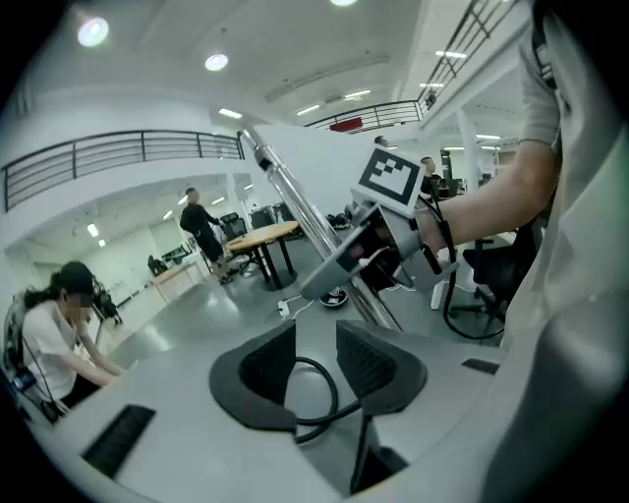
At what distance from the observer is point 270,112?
5.55 metres

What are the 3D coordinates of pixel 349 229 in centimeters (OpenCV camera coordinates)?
(91.0, -49.4, 381.0)

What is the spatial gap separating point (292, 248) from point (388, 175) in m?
3.45

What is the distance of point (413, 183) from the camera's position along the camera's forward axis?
0.13 metres

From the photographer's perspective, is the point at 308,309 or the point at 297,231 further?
the point at 297,231

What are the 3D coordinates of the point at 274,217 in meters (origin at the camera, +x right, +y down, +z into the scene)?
(-1.163, -0.898, 4.223)

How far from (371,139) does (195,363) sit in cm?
530.8

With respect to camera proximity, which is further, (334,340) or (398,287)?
(398,287)

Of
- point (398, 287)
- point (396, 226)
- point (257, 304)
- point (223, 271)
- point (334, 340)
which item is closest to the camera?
point (396, 226)

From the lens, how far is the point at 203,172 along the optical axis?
311.0 centimetres

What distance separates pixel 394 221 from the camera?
0.441 ft

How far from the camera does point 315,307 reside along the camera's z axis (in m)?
1.51

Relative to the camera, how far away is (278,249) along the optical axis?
12.195ft

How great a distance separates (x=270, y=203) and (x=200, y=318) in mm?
3811

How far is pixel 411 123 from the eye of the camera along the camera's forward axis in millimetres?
3596

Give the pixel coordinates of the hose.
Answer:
[327, 391]

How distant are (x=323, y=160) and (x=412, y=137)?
335.3 centimetres

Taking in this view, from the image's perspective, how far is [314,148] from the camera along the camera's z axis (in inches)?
143.19
